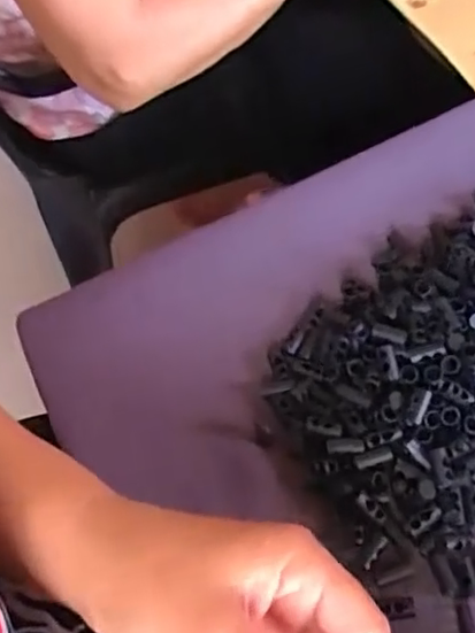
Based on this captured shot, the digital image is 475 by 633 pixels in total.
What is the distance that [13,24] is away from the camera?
2.122 ft

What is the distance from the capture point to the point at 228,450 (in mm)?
353

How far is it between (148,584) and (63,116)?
59.8 centimetres

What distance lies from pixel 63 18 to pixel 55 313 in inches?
8.62

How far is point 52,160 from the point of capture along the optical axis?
0.780 meters

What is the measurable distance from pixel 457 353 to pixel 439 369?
13 mm

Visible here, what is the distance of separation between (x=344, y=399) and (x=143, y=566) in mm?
143

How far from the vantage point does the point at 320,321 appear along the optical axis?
374 millimetres

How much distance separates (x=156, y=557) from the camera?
237mm

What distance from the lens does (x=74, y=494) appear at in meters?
0.267

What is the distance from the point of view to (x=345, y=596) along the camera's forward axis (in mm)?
241

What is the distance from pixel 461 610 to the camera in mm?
290

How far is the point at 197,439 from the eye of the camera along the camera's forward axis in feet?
1.188

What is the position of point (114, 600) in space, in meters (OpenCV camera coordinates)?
(-0.042, 0.099, 0.235)

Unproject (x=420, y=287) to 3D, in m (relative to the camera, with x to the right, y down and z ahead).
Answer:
(0.098, -0.014, 0.355)

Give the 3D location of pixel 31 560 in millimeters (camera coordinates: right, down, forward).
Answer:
(-78, 95, 264)
